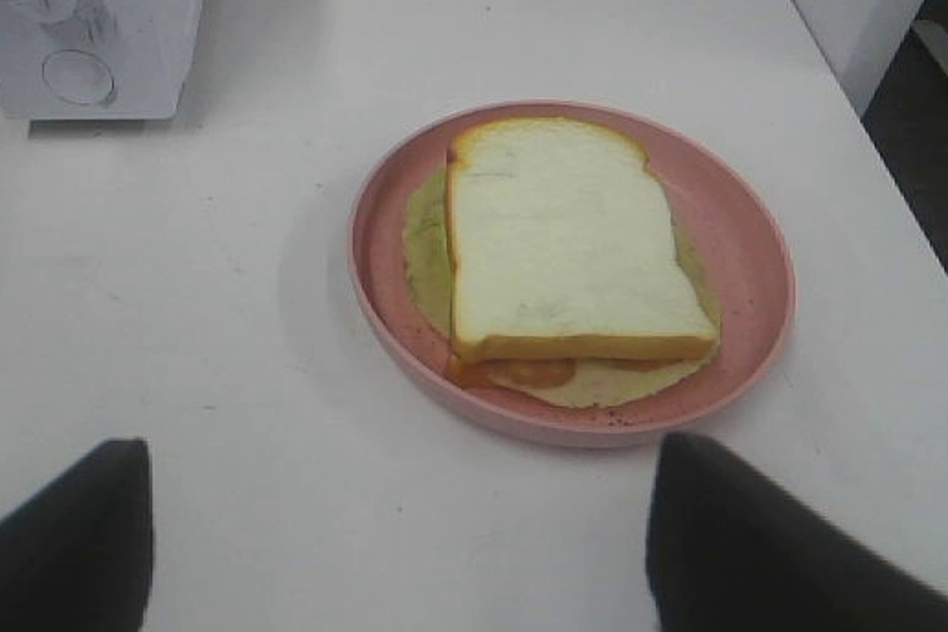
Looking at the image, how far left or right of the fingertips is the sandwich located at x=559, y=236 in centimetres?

right by 7.7 centimeters

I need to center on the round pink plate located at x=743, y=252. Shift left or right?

right

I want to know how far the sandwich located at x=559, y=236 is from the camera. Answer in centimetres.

around 41.2 centimeters

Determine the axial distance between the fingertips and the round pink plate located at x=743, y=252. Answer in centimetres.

around 32.2 centimeters

